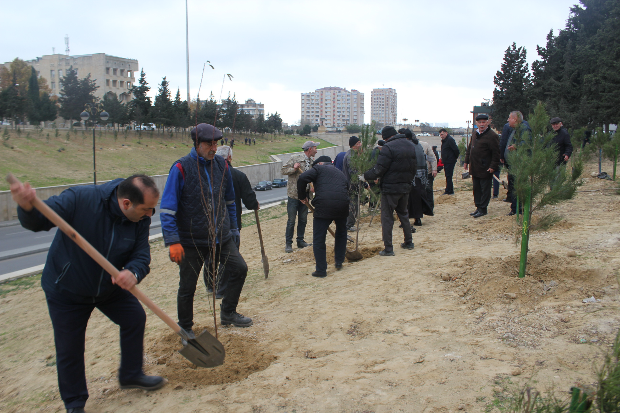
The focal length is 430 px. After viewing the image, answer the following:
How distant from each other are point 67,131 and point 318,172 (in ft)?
118

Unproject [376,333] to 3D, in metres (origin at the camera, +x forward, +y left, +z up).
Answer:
(3.63, -0.56, -1.08)

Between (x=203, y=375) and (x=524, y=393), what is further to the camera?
(x=203, y=375)

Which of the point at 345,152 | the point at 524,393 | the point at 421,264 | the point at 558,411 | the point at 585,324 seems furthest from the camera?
the point at 345,152

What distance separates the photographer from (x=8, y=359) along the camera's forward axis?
407 centimetres

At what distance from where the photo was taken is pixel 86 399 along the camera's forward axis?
2762 mm

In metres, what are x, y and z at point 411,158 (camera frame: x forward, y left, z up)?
(6.17, -1.47, 0.69)

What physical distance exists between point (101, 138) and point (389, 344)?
129 ft

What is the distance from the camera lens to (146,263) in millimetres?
2928

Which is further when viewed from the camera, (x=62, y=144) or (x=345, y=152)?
(x=62, y=144)

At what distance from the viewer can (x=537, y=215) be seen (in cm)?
549

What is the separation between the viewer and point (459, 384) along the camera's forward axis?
2596mm

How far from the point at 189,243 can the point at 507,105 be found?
152 ft

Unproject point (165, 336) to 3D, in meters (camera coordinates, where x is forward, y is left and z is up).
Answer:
(3.99, 1.35, -1.22)

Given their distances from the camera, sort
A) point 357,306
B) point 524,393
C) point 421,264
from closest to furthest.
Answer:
1. point 524,393
2. point 357,306
3. point 421,264

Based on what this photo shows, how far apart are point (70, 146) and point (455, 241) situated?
32928 millimetres

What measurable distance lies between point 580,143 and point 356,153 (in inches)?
563

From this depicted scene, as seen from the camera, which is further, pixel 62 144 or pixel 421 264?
pixel 62 144

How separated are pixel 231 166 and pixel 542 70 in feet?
145

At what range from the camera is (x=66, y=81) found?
4891 cm

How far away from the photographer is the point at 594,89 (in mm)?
27812

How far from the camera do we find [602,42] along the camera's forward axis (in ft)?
92.0

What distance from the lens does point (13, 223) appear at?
17.5 meters
